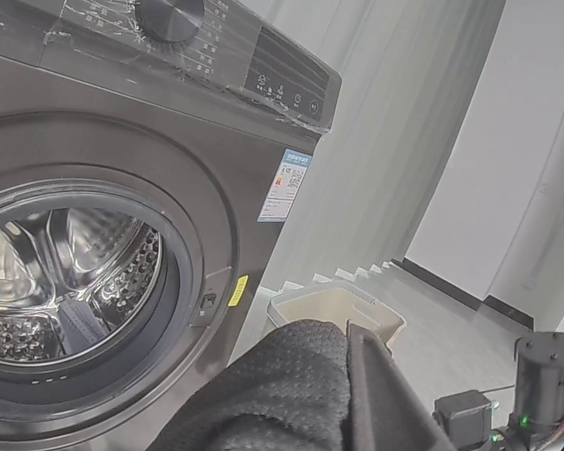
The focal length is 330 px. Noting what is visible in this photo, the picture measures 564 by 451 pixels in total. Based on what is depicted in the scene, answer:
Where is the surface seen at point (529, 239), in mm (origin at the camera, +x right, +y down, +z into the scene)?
(1905, 191, 2199)

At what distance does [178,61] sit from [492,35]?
293.9cm

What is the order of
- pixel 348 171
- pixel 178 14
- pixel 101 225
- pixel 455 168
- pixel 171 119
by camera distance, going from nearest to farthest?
pixel 178 14 → pixel 171 119 → pixel 101 225 → pixel 348 171 → pixel 455 168

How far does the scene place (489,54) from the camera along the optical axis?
2.15m

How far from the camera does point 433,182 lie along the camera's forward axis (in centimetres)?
240.9

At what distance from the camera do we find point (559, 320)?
146.5 cm

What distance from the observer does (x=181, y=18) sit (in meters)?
0.24

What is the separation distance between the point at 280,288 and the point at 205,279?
1.13 metres

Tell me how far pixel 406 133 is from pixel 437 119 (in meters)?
0.43

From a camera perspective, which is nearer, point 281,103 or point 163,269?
point 281,103

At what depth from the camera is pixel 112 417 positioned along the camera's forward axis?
0.46m

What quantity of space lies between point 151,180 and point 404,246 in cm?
250.0

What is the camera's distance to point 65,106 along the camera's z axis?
0.23 metres

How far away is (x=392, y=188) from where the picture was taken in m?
1.91

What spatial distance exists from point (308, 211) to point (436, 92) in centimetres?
116.0

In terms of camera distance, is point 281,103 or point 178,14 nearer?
point 178,14

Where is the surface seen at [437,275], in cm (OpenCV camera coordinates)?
(121.1, 43.1, 250.4)

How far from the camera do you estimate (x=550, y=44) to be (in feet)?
6.05

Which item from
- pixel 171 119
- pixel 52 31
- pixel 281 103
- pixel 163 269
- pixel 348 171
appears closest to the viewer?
pixel 52 31

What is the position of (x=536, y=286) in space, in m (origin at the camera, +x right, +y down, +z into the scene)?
(1.942, 0.564, 2.182)

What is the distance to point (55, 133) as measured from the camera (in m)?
0.24

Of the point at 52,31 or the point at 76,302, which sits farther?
the point at 76,302

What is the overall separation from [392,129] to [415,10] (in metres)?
0.61
